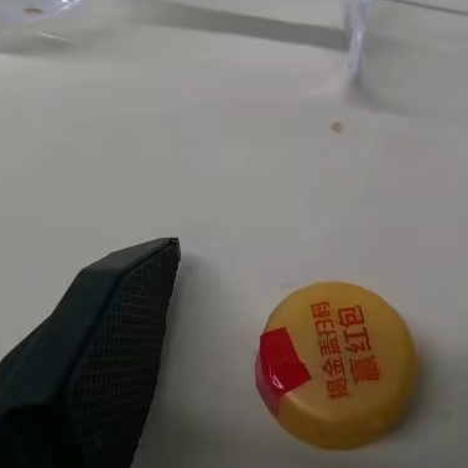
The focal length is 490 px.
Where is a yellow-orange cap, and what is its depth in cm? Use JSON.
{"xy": [337, 367], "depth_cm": 8.8}
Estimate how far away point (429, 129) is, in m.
0.150
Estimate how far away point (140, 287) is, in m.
0.079
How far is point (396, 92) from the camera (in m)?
0.159
